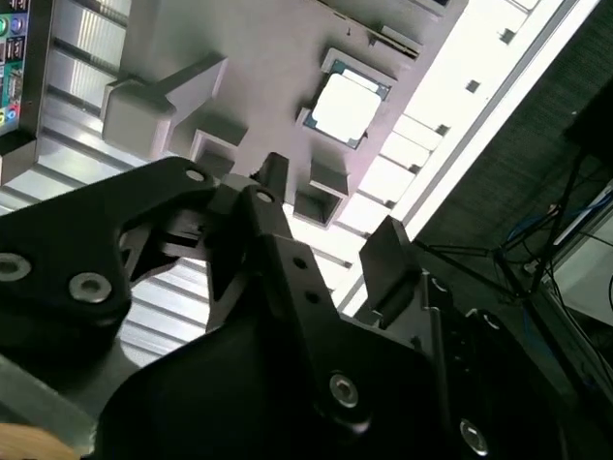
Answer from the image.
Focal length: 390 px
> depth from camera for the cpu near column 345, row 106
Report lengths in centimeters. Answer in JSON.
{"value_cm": 29.0}
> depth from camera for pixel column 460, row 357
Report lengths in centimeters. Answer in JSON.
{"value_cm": 8.9}
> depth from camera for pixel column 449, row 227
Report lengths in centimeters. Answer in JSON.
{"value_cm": 132.3}
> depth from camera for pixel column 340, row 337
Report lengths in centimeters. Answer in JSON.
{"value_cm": 7.6}
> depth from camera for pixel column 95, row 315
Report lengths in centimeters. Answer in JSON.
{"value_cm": 6.3}
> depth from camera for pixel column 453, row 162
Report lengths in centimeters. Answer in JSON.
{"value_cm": 33.2}
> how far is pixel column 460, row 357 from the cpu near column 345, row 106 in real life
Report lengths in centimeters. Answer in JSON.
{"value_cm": 23.6}
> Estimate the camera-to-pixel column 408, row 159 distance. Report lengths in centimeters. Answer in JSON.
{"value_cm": 33.4}
